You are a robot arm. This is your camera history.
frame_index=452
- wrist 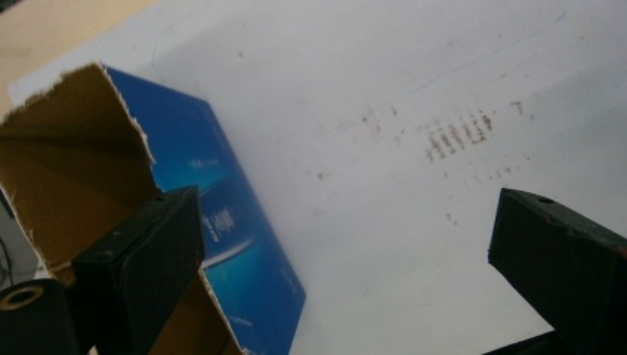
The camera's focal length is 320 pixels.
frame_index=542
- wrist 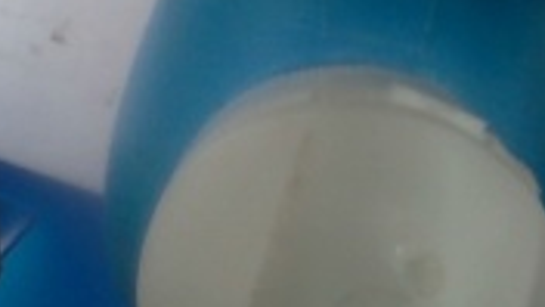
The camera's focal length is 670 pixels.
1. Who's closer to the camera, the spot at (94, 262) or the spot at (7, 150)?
Between the spot at (94, 262) and the spot at (7, 150), the one closer to the camera is the spot at (94, 262).
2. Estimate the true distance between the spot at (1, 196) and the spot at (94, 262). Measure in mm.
The spot at (1, 196) and the spot at (94, 262) are 62 millimeters apart.
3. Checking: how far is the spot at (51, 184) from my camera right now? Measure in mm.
Along the camera's viewing axis, the spot at (51, 184) is 352 millimeters out.
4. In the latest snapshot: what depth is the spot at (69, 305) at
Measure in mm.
The spot at (69, 305) sits 269 millimeters from the camera.
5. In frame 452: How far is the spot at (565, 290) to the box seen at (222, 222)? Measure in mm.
Straight-line distance, the spot at (565, 290) to the box seen at (222, 222): 223 millimeters.
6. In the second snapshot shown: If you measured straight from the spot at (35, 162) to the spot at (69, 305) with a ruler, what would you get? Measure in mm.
Straight-line distance, the spot at (35, 162) to the spot at (69, 305): 118 millimeters.
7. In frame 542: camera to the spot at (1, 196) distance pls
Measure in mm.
From the lens, the spot at (1, 196) is about 323 millimeters away.
